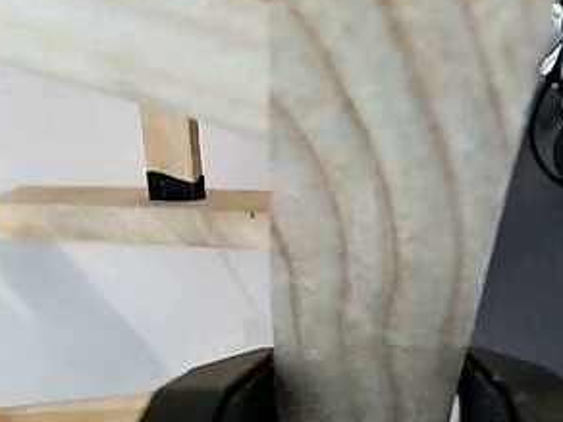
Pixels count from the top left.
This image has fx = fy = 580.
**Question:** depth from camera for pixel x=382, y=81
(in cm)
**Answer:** 7.4cm

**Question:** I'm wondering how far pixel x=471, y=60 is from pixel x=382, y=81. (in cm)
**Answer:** 1.1cm

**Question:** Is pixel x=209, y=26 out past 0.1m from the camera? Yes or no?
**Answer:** no

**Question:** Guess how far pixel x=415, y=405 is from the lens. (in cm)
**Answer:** 8.3cm

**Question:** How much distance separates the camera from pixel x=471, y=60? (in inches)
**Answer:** 2.8in

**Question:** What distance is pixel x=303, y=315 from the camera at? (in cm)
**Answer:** 8.4cm

